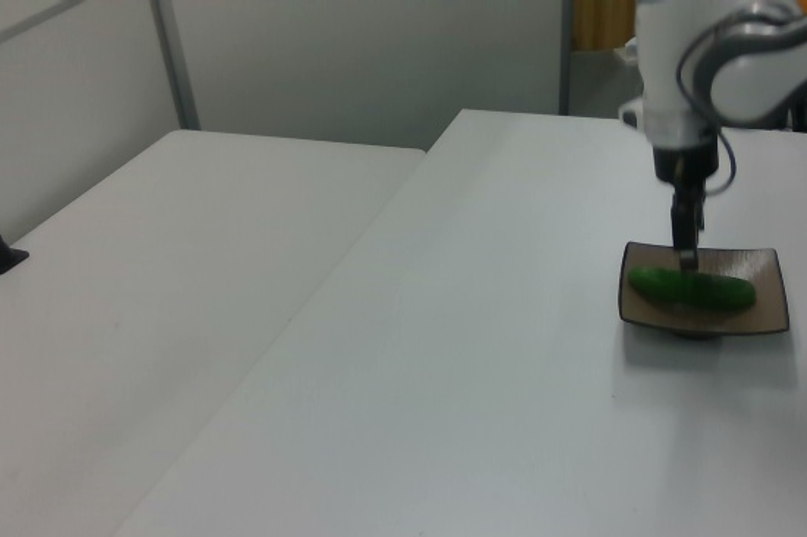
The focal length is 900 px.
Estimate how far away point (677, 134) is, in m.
1.036
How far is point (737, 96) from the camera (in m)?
0.893
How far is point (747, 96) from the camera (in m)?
0.889
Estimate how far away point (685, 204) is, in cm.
107.9
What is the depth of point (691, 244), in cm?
108.9
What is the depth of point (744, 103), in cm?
89.5
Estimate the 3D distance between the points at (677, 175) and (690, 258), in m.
0.110
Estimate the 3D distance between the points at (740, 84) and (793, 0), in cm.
15.8
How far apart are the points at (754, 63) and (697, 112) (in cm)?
14.4
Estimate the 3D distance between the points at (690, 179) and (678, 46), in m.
0.168
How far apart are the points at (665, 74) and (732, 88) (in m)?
0.122
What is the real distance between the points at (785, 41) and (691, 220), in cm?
25.6
